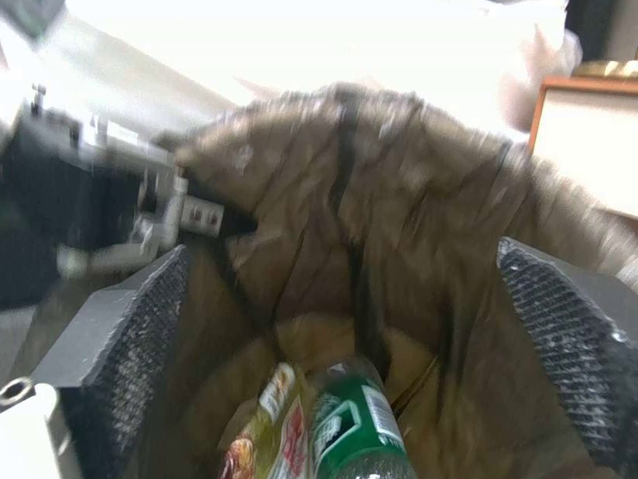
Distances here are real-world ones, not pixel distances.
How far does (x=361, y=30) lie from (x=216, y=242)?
377 mm

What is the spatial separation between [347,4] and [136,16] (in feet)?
0.850

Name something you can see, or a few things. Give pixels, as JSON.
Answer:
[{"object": "green-labelled plastic bottle", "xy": [361, 440]}]

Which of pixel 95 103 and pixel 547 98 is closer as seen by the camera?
pixel 95 103

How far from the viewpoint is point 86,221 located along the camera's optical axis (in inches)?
5.53

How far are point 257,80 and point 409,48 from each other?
9.84 inches

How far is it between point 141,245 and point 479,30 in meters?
0.655

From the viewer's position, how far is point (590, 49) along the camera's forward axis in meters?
0.858

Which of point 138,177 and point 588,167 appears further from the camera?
point 588,167

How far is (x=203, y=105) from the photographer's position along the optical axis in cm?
43.7

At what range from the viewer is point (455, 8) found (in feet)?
2.020

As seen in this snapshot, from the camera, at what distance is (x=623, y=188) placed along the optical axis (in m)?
0.628

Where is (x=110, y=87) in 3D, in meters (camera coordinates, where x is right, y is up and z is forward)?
(-0.209, 0.114, 0.375)

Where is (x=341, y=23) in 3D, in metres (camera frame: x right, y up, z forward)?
(0.029, 0.209, 0.492)

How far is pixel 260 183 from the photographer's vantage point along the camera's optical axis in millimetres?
220

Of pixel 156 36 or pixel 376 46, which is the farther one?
pixel 376 46

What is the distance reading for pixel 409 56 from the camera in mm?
567

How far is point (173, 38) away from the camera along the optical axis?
383 millimetres
